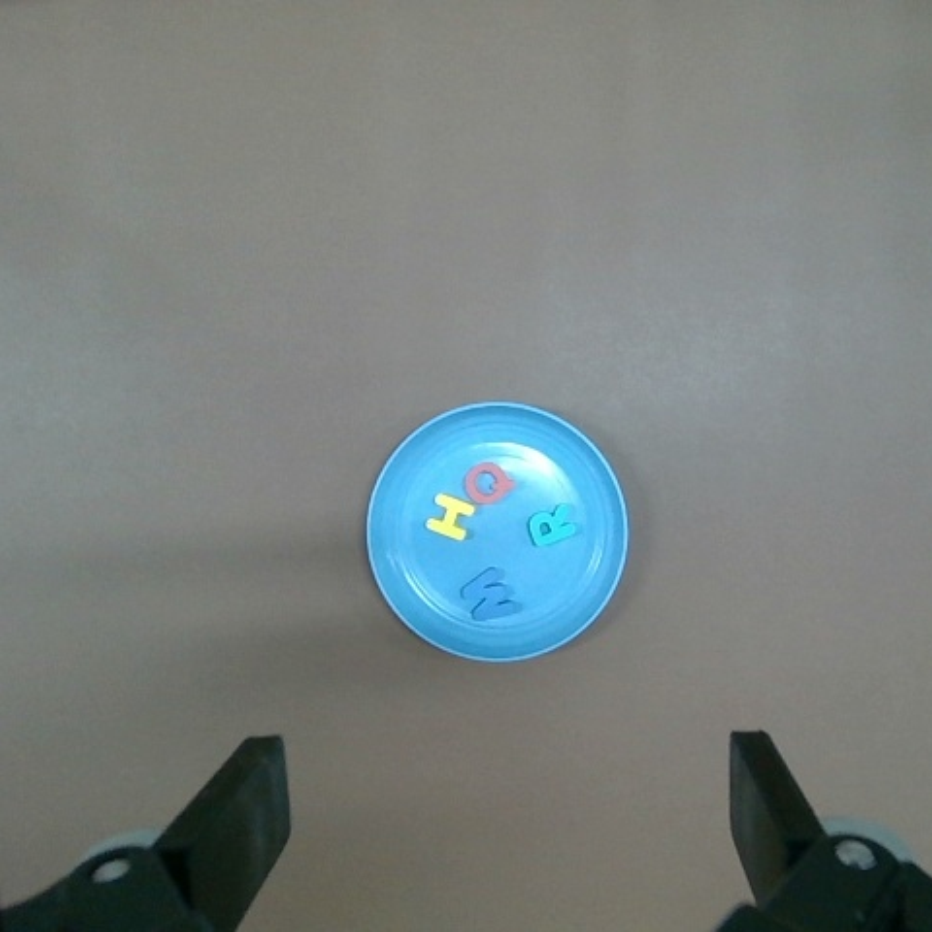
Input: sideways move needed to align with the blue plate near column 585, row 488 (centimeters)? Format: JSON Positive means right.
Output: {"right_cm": 3.5}
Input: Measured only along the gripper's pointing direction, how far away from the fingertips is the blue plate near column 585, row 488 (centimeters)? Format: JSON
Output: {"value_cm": 42.3}
